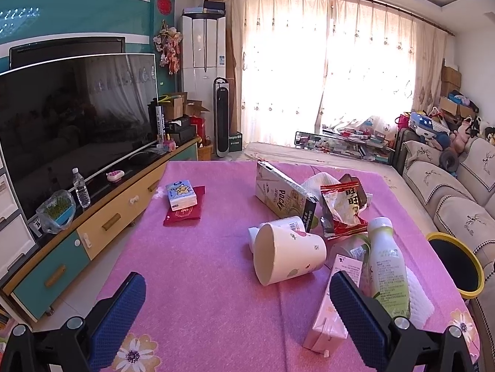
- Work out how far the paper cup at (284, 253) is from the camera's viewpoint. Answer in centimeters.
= 29.1
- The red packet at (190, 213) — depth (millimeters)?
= 454
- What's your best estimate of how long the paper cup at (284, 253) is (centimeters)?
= 10.7
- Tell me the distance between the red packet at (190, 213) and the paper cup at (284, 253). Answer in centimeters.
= 23.1
